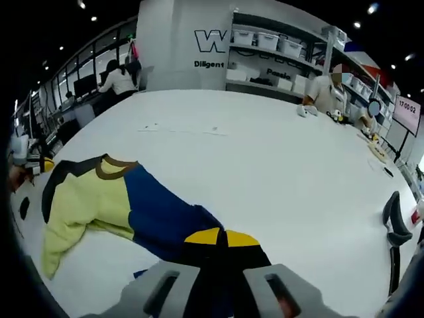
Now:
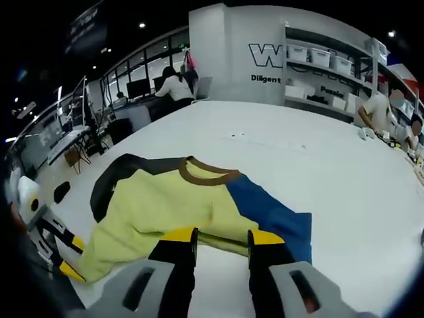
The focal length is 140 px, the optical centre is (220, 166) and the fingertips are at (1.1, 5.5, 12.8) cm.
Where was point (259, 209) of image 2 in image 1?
[144, 196]
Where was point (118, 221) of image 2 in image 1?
[57, 219]
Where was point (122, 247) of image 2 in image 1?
[61, 240]
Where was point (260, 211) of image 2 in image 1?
[145, 197]
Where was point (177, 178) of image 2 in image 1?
[94, 176]
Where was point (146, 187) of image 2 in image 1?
[71, 188]
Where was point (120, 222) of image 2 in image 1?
[58, 220]
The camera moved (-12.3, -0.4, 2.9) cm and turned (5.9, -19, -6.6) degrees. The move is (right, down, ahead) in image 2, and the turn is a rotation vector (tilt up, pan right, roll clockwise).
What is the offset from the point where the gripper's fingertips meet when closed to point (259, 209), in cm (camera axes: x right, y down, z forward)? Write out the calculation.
Same point in image 1: (144, 196)
Lens distortion: too large to triangulate
Depth ≈ 20.9 cm
Right of the camera ≈ 6.2 cm
Down from the camera ≈ 6.9 cm
Offset = (right, down, depth) − fingertips = (6.2, 6.9, 20.9) − (1.1, 5.5, 12.8) = (5.1, 1.4, 8.1) cm
Between the fingers? no
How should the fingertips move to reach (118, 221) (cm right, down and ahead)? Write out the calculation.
Same point in image 1: (57, 219)
Lens distortion: too large to triangulate
Depth ≈ 17.4 cm
Right of the camera ≈ -17.1 cm
Down from the camera ≈ 9.3 cm
Offset = (right, down, depth) − fingertips = (-17.1, 9.3, 17.4) − (1.1, 5.5, 12.8) = (-18.2, 3.8, 4.6) cm
Between the fingers? no
